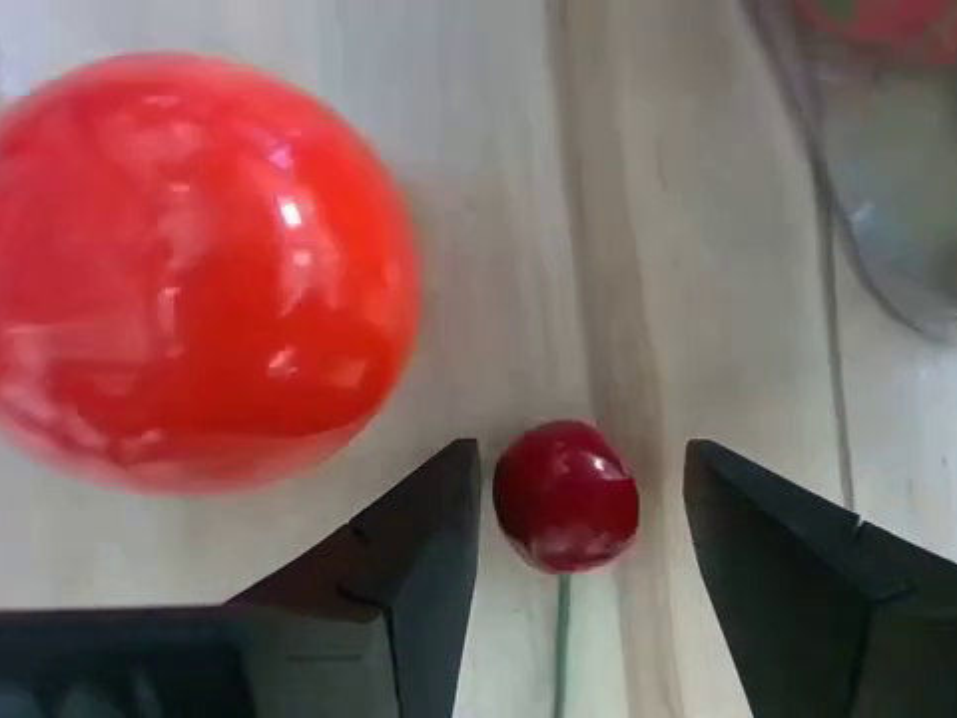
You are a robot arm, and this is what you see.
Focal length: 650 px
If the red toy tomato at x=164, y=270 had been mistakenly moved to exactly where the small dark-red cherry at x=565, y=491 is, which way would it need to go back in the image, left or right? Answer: left
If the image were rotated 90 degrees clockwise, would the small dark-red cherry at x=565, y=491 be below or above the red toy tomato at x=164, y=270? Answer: below
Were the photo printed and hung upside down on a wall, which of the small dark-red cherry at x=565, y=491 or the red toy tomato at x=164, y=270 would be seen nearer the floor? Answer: the red toy tomato
